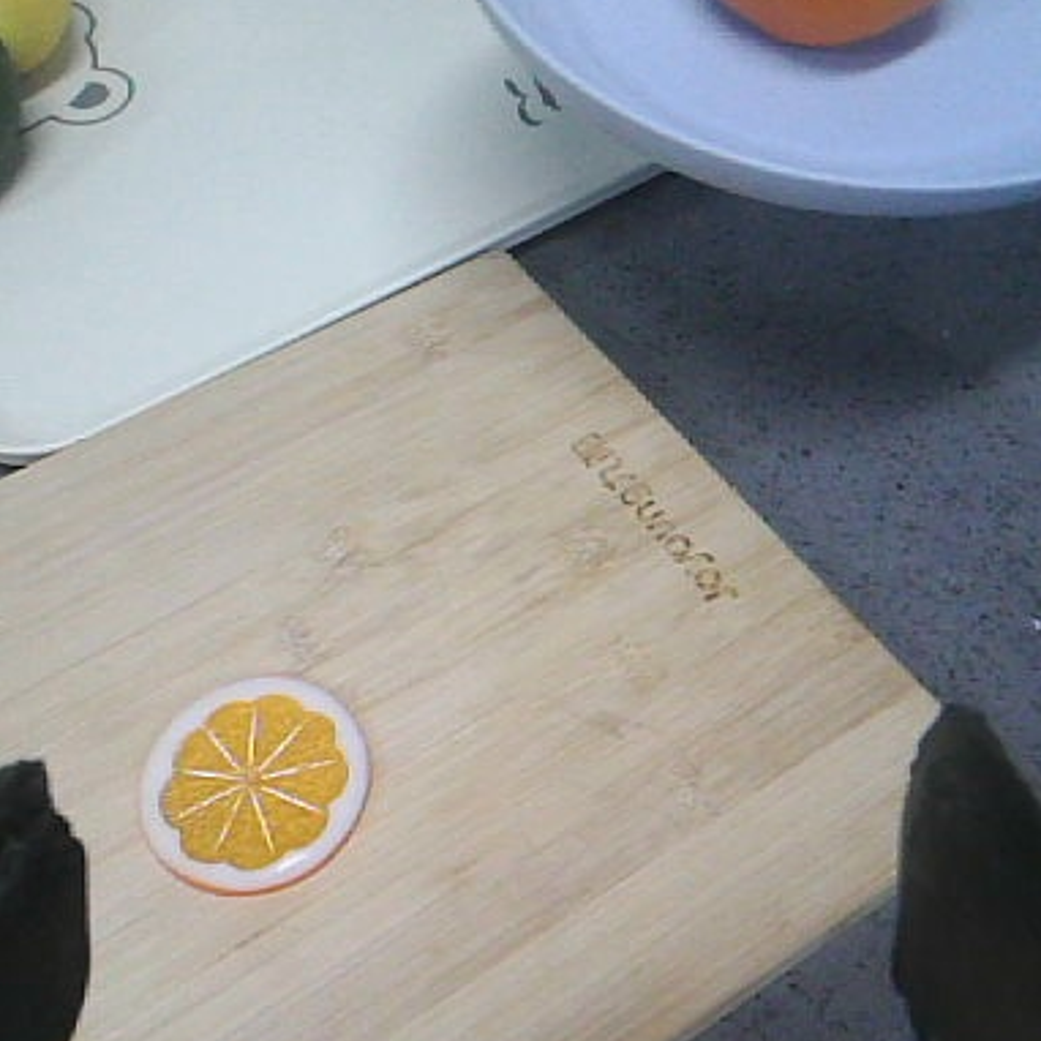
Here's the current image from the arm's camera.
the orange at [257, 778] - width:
5.5cm.
